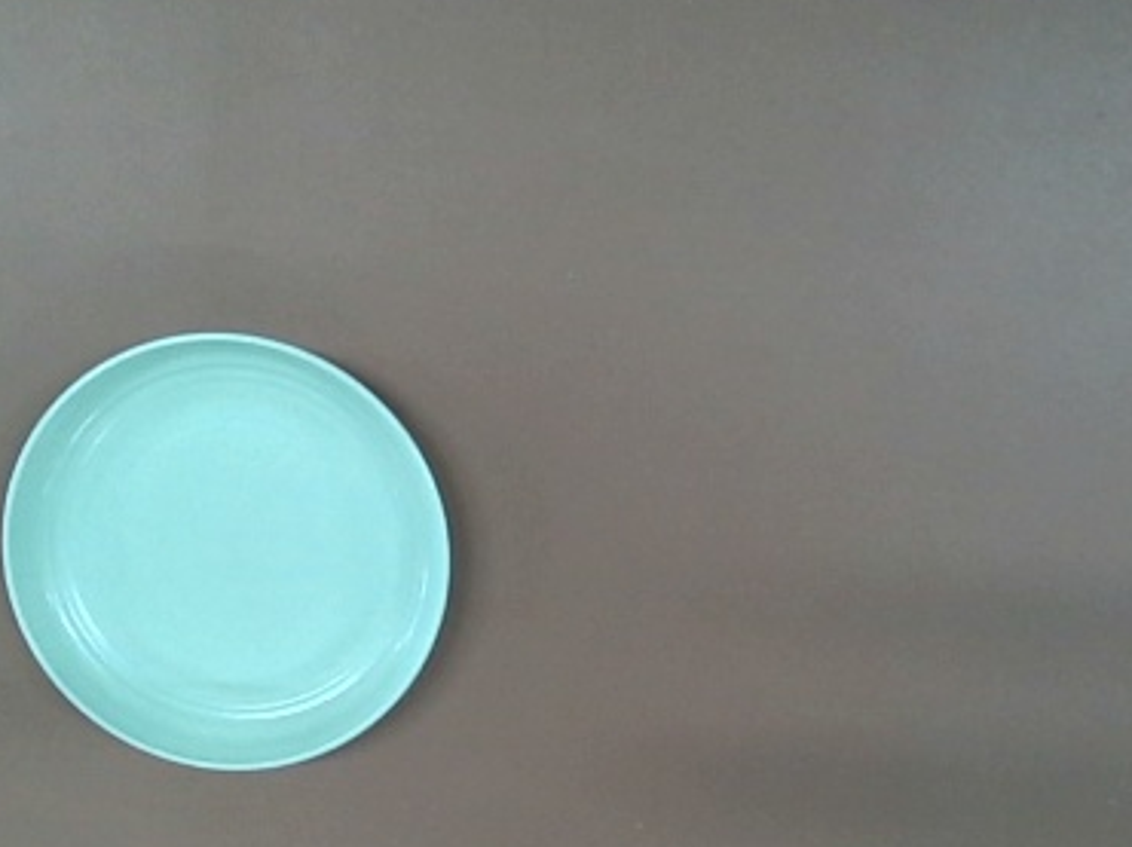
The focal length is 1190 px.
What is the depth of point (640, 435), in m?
0.535
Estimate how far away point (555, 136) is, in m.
0.503
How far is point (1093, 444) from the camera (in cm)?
53.3
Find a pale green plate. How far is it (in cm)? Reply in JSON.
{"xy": [227, 551], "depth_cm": 54.6}
